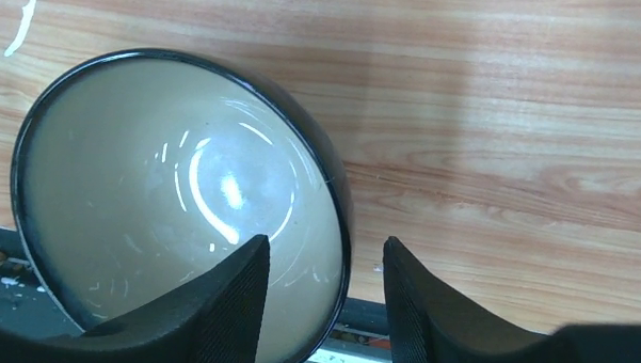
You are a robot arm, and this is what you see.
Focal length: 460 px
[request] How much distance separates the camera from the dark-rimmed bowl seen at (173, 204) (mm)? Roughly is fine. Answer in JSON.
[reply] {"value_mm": 192}
